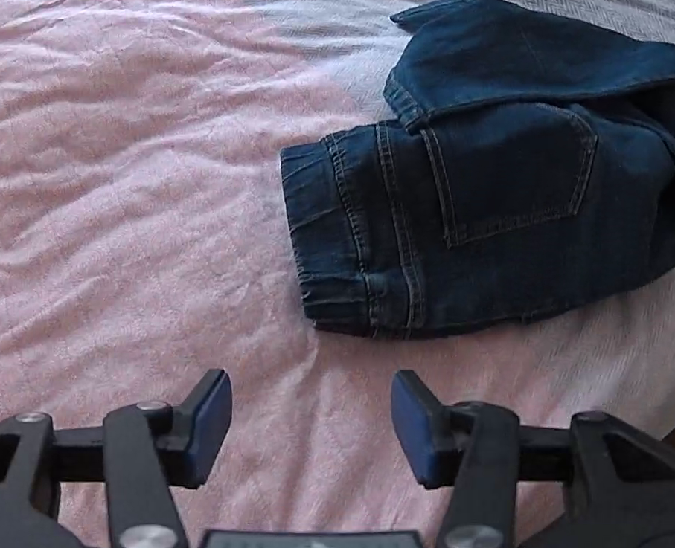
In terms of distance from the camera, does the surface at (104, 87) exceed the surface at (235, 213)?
Yep
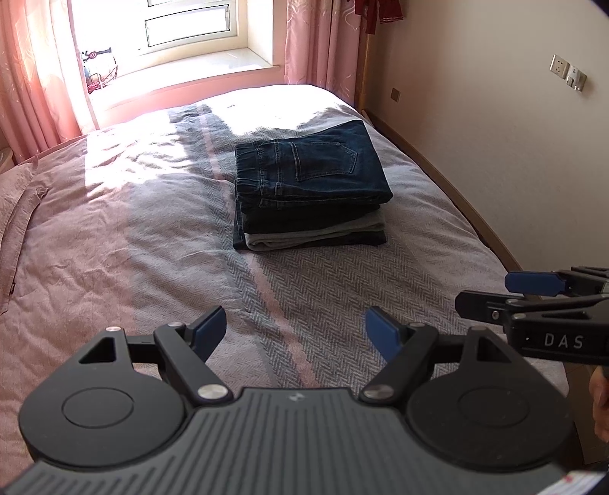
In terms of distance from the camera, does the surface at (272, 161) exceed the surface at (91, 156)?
Nope
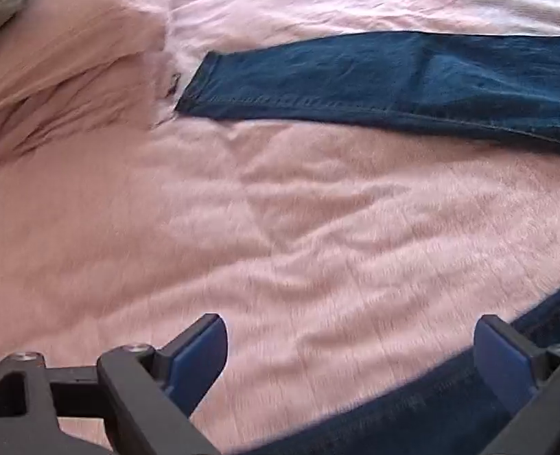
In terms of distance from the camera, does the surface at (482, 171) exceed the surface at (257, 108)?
Nope
